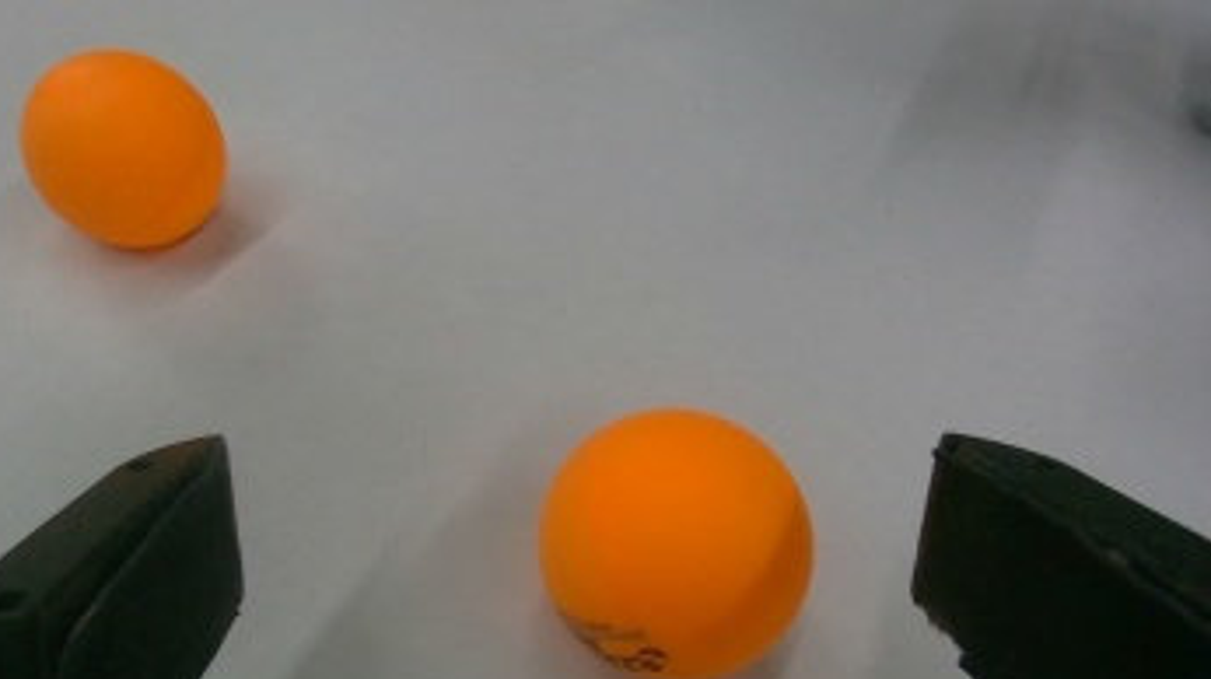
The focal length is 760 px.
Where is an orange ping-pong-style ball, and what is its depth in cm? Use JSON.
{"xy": [673, 533], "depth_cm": 9.8}
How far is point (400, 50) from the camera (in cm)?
23.2
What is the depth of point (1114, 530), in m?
0.07
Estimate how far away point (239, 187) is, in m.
0.19
